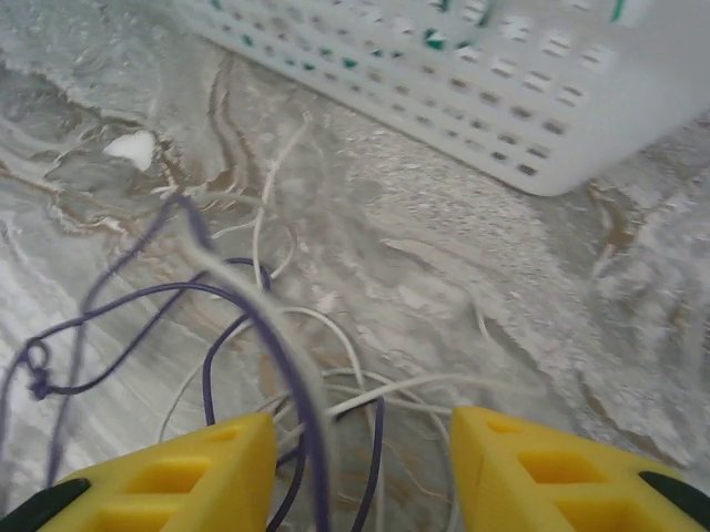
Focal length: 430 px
point (656, 283) observed depth: 16.1cm
measured depth of point (241, 235): 16.0cm
point (430, 218) z distance from camera: 16.8cm
d(point (656, 283), point (132, 389)): 18.6cm
depth reading for point (132, 389): 13.1cm
